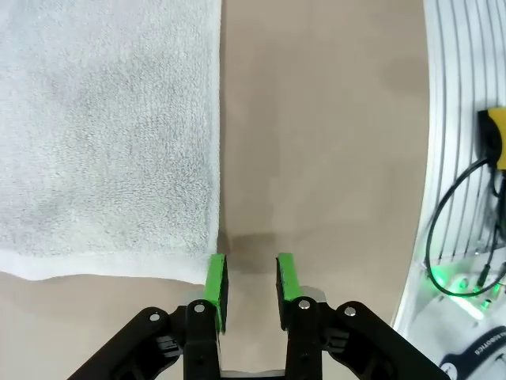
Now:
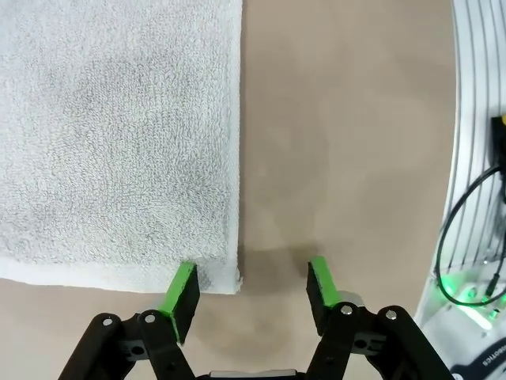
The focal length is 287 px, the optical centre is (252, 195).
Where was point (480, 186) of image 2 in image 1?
[468, 178]
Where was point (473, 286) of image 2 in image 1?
[464, 277]
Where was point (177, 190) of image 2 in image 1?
[165, 186]
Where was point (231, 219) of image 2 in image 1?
[214, 210]
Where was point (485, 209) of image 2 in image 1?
[473, 201]
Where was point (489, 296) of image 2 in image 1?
[480, 286]
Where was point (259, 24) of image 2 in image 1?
[235, 35]
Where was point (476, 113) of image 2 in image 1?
[462, 107]
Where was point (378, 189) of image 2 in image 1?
[349, 181]
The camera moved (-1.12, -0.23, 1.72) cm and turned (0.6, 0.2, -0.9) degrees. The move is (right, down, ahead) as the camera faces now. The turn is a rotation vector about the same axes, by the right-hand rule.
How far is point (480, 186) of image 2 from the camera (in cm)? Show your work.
Same point in image 1: (468, 178)
Lens distortion: too large to triangulate
Depth ≈ 30.6 cm
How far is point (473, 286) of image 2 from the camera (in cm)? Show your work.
Same point in image 1: (464, 277)
Lens distortion: too large to triangulate
Depth ≈ 33.2 cm
